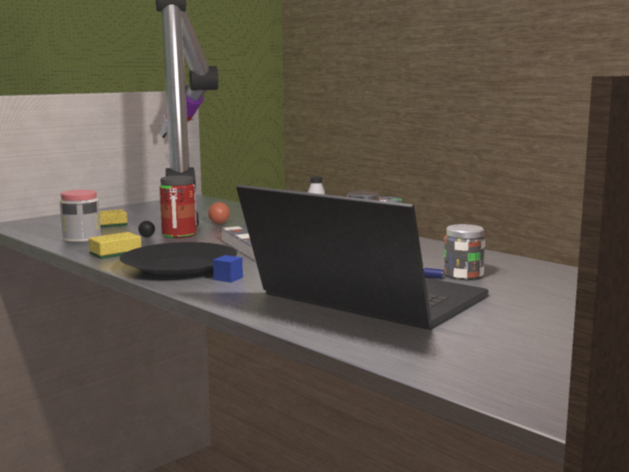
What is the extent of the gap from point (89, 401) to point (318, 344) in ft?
4.58

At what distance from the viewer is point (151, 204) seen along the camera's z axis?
2.26m

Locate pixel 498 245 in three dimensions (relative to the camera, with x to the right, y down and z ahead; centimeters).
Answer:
(107.6, 5.7, 440.5)

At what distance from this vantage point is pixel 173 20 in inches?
72.81

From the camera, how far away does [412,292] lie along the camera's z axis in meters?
1.14

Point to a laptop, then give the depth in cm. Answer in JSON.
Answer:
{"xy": [347, 256], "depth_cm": 118.4}

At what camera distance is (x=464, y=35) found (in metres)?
4.39

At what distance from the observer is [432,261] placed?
1.57 metres

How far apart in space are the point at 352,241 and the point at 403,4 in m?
3.88

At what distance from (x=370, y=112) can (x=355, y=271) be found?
4.01m

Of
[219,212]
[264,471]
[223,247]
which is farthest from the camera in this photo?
[264,471]

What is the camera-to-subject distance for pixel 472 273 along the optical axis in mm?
1423

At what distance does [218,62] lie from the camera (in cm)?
540.9

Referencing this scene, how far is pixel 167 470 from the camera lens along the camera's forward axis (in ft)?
8.10

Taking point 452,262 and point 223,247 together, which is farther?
point 223,247

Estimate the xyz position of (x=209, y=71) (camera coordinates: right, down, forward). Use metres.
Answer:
(-0.277, -0.435, 1.994)

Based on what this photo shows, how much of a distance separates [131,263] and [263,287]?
316mm

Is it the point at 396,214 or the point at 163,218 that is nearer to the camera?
the point at 396,214

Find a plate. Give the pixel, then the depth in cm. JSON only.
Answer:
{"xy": [176, 257], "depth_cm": 159.8}
